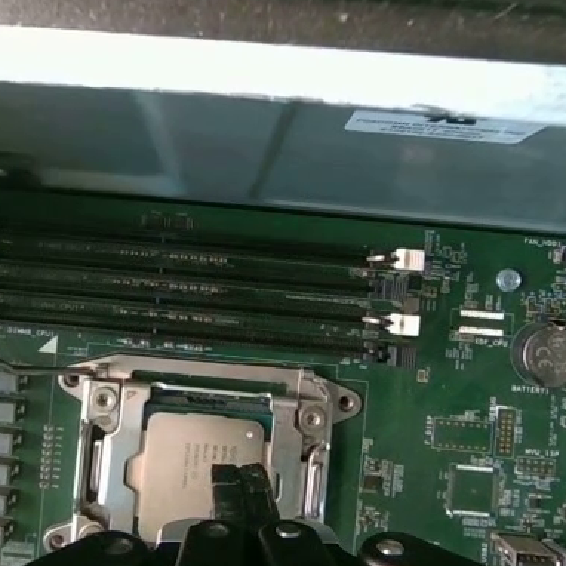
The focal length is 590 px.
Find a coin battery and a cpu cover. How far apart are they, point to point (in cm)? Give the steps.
Coin battery: at (547, 356), depth ~ 19.2 cm
Cpu cover: at (107, 428), depth ~ 19.6 cm
Offset across the image ~ 14.8 cm
Depth offset = 19.6 - 19.2 = 0.4 cm
Distance = sqrt(offset across the image**2 + depth offset**2) = sqrt(14.8**2 + 0.4**2) = 14.8 cm
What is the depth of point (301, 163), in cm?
13.5
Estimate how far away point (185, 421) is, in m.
0.191
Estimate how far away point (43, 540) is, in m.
0.198
